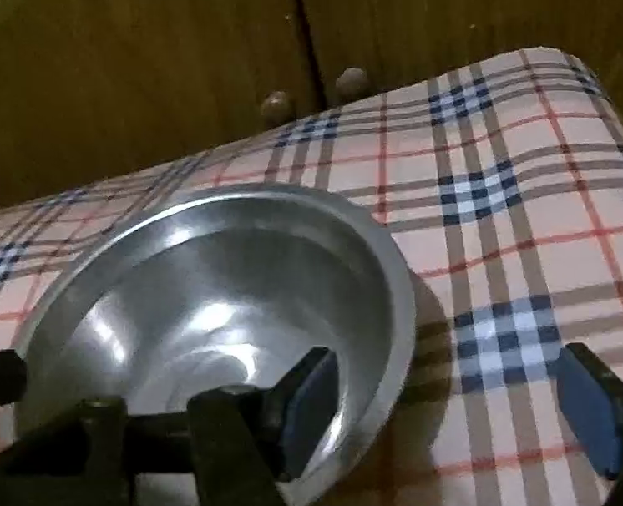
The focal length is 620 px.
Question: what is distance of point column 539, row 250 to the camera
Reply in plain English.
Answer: The distance between the camera and point column 539, row 250 comes out to 0.261 m.

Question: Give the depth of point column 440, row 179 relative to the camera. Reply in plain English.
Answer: From the viewpoint of this photo, point column 440, row 179 is 0.326 m away.

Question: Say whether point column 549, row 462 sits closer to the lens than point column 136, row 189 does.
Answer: yes

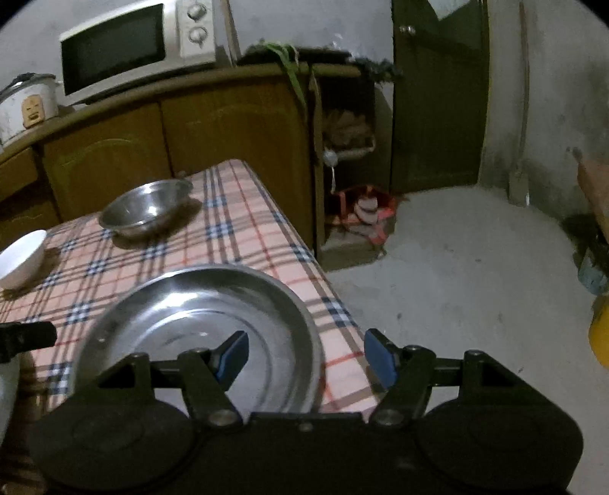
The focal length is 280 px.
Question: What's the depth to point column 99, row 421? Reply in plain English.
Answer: By my estimate, point column 99, row 421 is 0.044 m from the camera.

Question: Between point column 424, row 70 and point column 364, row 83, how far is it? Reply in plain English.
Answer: Taking depth into account, point column 364, row 83 and point column 424, row 70 are 0.477 m apart.

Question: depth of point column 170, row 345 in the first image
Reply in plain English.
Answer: Point column 170, row 345 in the first image appears at a camera distance of 0.236 m.

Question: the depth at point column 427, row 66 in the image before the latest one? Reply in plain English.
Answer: From where the picture was taken, point column 427, row 66 in the image before the latest one is about 0.446 m away.

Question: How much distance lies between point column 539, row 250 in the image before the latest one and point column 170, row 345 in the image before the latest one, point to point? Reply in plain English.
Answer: Between point column 539, row 250 in the image before the latest one and point column 170, row 345 in the image before the latest one, the distance is 0.161 m.

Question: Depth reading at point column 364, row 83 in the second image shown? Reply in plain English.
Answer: The distance between the lens and point column 364, row 83 in the second image shown is 1.036 m.

